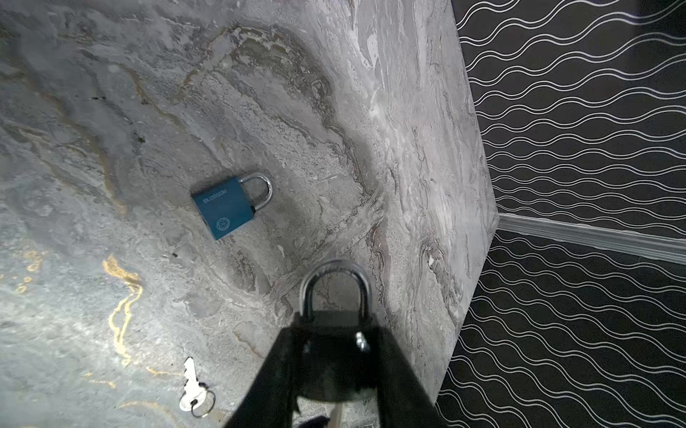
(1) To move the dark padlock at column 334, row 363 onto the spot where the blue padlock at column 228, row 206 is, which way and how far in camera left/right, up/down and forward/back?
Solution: Left: 85 mm, then up: 48 mm, then forward: 106 mm.
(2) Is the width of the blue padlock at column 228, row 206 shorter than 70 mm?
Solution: Yes.
